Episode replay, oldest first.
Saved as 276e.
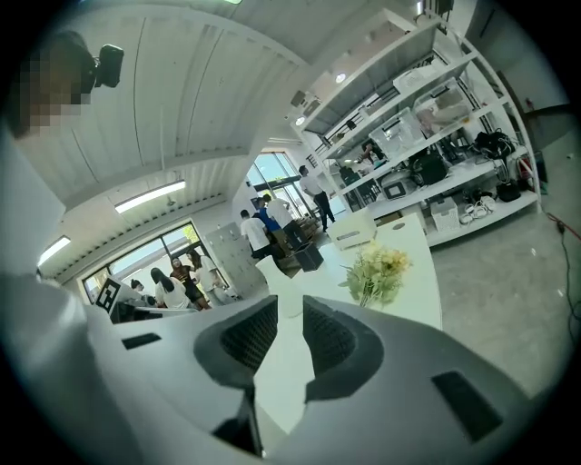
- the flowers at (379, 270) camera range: 0.26 m
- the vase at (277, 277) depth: 0.39 m
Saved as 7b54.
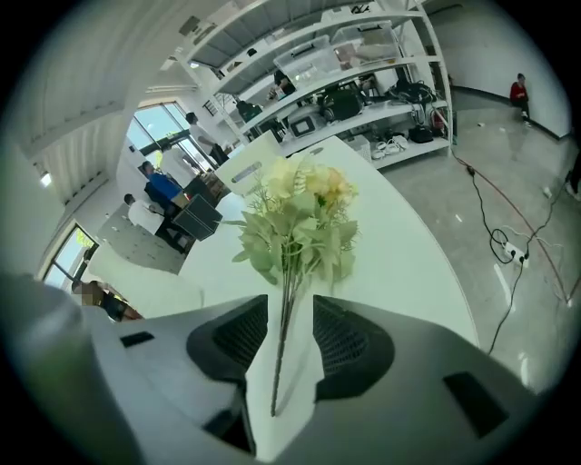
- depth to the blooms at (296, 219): 0.12 m
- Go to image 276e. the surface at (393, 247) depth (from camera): 0.40 m
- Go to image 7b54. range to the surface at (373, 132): 1.25 m
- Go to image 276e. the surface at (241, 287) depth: 3.09 m
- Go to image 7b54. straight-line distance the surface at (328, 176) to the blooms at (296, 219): 0.07 m
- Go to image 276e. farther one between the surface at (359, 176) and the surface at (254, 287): The surface at (254, 287)
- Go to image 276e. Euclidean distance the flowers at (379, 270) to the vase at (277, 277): 0.27 m
